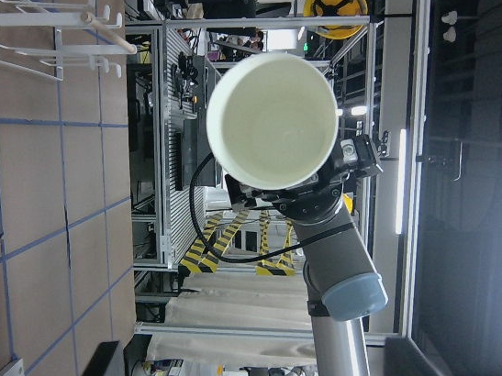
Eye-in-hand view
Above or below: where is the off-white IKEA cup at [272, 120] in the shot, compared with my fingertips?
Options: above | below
above
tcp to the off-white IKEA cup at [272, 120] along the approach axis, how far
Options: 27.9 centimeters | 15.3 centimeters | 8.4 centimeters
27.9 centimeters
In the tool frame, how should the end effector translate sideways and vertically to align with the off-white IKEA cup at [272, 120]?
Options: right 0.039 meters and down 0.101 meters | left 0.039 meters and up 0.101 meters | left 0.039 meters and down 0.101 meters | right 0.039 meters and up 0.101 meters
right 0.039 meters and up 0.101 meters
